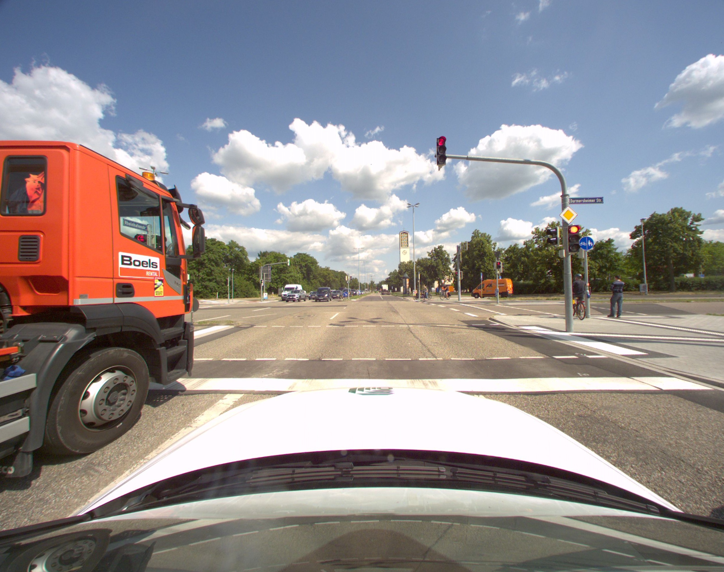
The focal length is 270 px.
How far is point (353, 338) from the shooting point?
7.89 m

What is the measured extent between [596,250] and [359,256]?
39323 mm

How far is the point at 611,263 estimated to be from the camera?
37.0 meters

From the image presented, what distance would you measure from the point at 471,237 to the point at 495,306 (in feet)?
137

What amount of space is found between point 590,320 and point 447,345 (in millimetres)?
7738

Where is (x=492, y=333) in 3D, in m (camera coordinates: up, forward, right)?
(-1.50, 8.44, 3.91)

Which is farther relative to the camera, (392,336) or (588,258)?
(588,258)

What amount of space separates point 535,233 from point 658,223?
39.6 feet

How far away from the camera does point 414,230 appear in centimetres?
4119

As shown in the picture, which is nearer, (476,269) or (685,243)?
(685,243)

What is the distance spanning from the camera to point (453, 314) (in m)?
13.7

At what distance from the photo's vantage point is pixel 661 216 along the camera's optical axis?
3093 centimetres

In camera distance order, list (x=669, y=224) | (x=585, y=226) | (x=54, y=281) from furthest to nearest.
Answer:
1. (x=585, y=226)
2. (x=669, y=224)
3. (x=54, y=281)

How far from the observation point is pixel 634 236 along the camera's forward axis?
109ft

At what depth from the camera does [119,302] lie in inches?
113

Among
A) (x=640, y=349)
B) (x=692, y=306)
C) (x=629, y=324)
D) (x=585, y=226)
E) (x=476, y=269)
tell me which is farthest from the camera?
(x=476, y=269)

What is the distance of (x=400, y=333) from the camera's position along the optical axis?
865 cm

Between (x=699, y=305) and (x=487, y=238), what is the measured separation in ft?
138

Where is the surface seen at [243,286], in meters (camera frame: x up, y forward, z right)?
(-0.49, 56.14, -25.70)

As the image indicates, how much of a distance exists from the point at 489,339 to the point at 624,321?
6700mm

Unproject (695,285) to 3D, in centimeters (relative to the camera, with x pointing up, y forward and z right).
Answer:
(-20, 3590, 4359)

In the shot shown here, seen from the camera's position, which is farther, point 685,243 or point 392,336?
point 685,243

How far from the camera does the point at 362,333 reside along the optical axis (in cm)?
881
